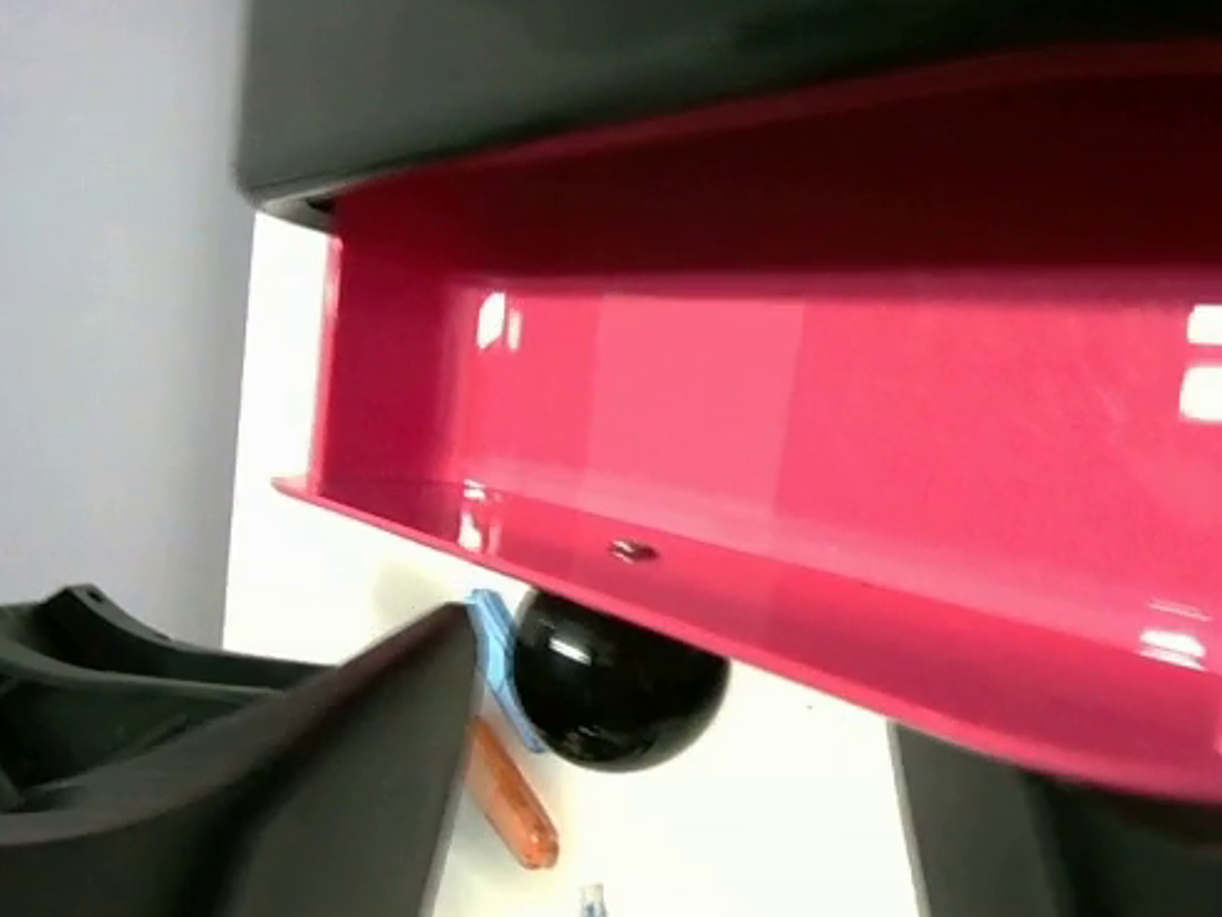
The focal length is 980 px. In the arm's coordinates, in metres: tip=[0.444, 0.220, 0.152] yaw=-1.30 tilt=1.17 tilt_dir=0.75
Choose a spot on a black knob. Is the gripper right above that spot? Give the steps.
Black knob: at (604, 669)
Where the gripper would land: (682, 630)
Error right in the picture ≈ 0.014 m, ignoring height (the point only appears left of the landing spot because of the viewpoint)
Error up in the picture ≈ -0.004 m
Picture right, in the arm's axes = (cos(yaw), sin(yaw)) = (cos(-1.30), sin(-1.30)) = (0.267, -0.964)
Picture up, in the arm's axes = (-sin(yaw), cos(yaw)) = (0.964, 0.267)
Move = error right × picture right + error up × picture up = 0.014 × (0.267, -0.964) + (-0.004) × (0.964, 0.267) = (0.000, -0.015) m
New position = tip + move = (0.444, 0.220) + (0.000, -0.015) = (0.444, 0.205) m
Distance to move = √(0.000² + (-0.015)²) = 0.015 m
Lined up (within 0.02 m)? 0.015 < 0.02, so yes
